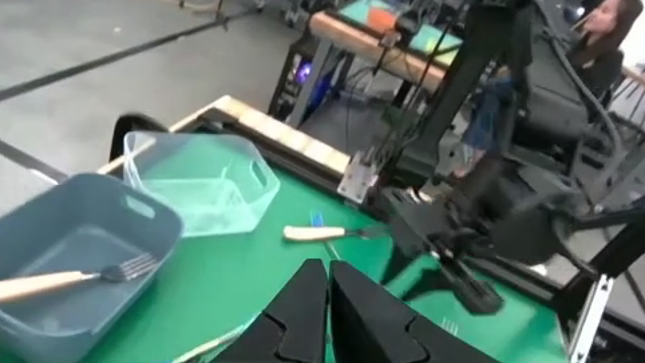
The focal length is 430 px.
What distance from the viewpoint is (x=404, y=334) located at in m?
0.068

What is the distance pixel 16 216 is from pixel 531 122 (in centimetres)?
50.5

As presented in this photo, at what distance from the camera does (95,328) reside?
1.182 feet

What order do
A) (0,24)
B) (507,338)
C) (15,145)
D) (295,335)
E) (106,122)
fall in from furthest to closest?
(0,24), (106,122), (15,145), (507,338), (295,335)

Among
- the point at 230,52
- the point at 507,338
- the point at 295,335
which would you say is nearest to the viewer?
the point at 295,335

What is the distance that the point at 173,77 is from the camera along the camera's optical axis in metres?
2.810

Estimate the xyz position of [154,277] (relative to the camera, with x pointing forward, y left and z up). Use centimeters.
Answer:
(47.2, 19.1, -10.9)

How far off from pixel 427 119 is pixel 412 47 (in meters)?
1.514

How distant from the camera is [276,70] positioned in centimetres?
358.2

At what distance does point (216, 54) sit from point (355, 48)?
1762 millimetres

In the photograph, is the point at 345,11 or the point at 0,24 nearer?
the point at 345,11

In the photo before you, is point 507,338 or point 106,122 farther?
point 106,122

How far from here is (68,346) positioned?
1.135ft

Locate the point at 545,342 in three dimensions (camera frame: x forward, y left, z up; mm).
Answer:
(702, -352, -256)

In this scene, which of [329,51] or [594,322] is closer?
[594,322]

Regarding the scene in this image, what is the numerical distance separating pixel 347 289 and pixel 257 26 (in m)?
4.581

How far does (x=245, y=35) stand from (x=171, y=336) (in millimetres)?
3881

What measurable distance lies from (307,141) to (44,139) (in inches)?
60.21

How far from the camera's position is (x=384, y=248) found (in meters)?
0.735

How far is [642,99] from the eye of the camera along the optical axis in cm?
445.8

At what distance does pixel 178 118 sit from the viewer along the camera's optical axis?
243.0 centimetres

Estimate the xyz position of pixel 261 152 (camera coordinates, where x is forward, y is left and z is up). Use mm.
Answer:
(817, 116, 55)

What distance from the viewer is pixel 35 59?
2.357 metres
